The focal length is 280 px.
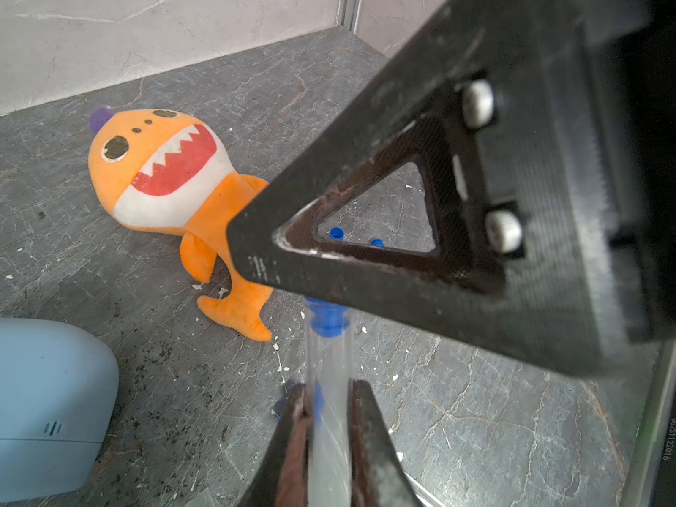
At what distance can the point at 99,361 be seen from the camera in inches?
7.25

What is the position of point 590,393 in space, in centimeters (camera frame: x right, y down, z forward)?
(25.0, 13.0, 29.4)

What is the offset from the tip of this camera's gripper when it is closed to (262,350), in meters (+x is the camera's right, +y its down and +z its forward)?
(-0.067, 0.034, 0.161)

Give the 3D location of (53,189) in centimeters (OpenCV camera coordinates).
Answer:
(-30.7, -6.5, 29.6)

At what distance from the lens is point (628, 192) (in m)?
0.05

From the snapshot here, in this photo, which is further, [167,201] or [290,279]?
[167,201]

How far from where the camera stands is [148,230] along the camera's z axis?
9.79 inches

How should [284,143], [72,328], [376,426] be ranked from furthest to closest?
1. [284,143]
2. [72,328]
3. [376,426]

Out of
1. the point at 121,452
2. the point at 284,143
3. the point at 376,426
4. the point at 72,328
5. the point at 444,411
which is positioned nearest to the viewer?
the point at 376,426

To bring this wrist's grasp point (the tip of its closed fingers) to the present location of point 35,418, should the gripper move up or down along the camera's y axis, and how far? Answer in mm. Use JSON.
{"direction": "down", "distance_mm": 32}

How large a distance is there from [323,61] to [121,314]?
498 mm

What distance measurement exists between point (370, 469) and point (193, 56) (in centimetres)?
57.6

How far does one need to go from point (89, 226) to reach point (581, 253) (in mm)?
378

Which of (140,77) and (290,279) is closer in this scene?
(290,279)

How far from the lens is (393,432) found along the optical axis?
0.25 meters

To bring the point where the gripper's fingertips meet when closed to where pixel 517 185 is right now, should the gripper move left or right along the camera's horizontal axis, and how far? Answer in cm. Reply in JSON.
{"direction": "right", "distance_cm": 3.5}

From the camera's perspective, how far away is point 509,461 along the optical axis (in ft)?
0.82

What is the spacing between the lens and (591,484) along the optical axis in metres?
0.25

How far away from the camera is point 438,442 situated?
0.25 meters

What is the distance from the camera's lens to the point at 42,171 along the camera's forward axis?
0.995 ft

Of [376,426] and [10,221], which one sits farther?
[10,221]

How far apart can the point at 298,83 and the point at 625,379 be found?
0.56m

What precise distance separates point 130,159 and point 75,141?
188 mm

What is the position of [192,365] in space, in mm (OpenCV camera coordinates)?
(-124, 89, 242)

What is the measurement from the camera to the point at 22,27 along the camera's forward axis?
0.32m

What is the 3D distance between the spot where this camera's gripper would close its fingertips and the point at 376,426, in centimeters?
2.6

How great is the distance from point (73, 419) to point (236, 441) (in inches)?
4.19
